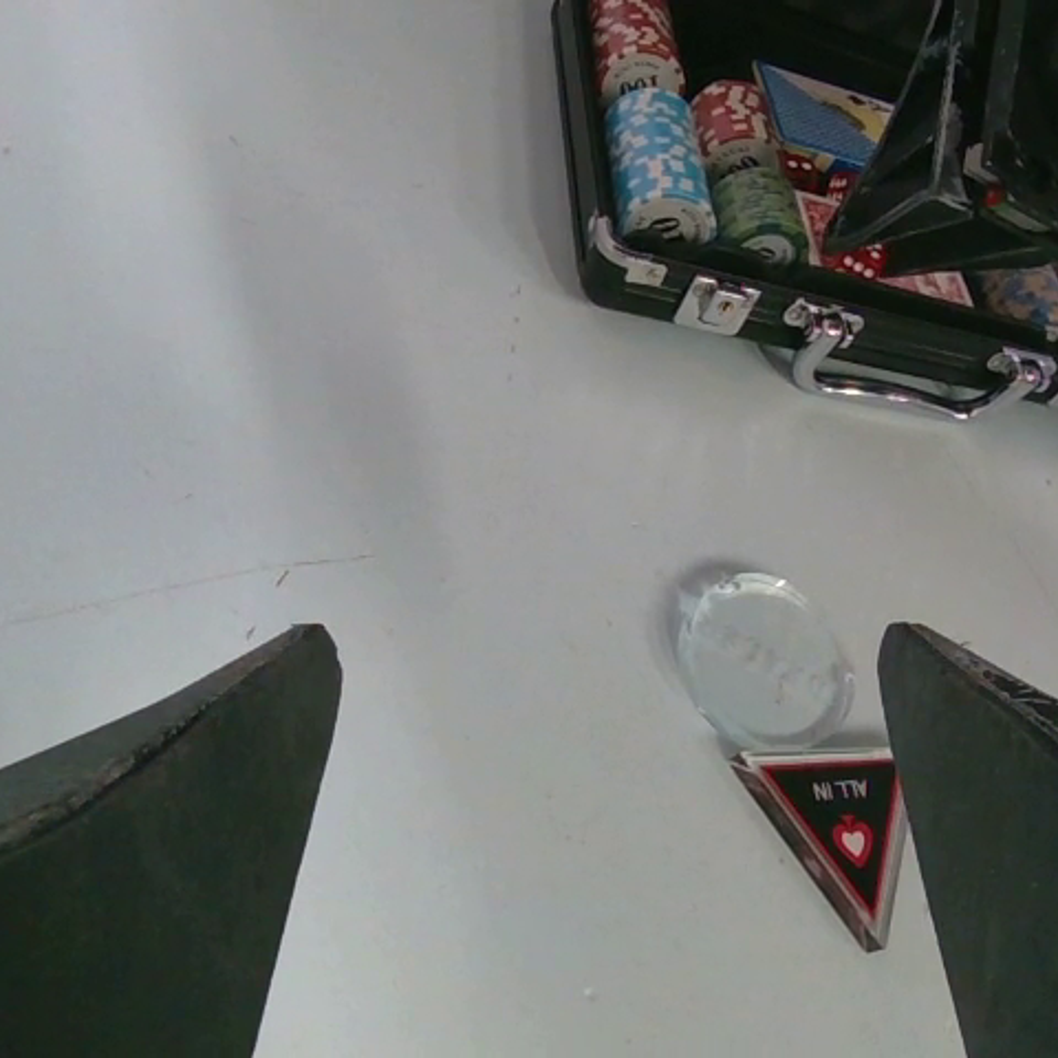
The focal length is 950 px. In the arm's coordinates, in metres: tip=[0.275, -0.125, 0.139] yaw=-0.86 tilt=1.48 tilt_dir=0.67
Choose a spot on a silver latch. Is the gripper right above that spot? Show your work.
Silver latch: at (715, 307)
Going straight down, the gripper lands at: (428, 856)
Error right in the image ≈ 0.083 m
Error up in the image ≈ 0.207 m
Image right, in the arm's axes = (cos(yaw), sin(yaw)) = (cos(-0.86), sin(-0.86)) = (0.652, -0.758)
Image up, in the arm's axes = (-sin(yaw), cos(yaw)) = (0.758, 0.652)
Move = error right × image right + error up × image up = 0.083 × (0.652, -0.758) + 0.207 × (0.758, 0.652) = (0.211, 0.072) m
Goal = tip + move = (0.275, -0.125) + (0.211, 0.072) = (0.486, -0.053) m
Distance to move = √(0.211² + 0.072²) = 0.223 m
Lined up (within 0.02 m)? 0.223 ≥ 0.02, so no
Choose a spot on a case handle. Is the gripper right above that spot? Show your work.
Case handle: at (832, 325)
Going straight down, the gripper lands at: (428, 856)
Error right in the image ≈ 0.132 m
Error up in the image ≈ 0.208 m
Image right, in the arm's axes = (cos(yaw), sin(yaw)) = (cos(-0.86), sin(-0.86)) = (0.652, -0.758)
Image up, in the arm's axes = (-sin(yaw), cos(yaw)) = (0.758, 0.652)
Move = error right × image right + error up × image up = 0.132 × (0.652, -0.758) + 0.208 × (0.758, 0.652) = (0.244, 0.036) m
Goal = tip + move = (0.275, -0.125) + (0.244, 0.036) = (0.519, -0.089) m
Distance to move = √(0.244² + 0.036²) = 0.247 m
Lined up (within 0.02 m)? 0.247 ≥ 0.02, so no
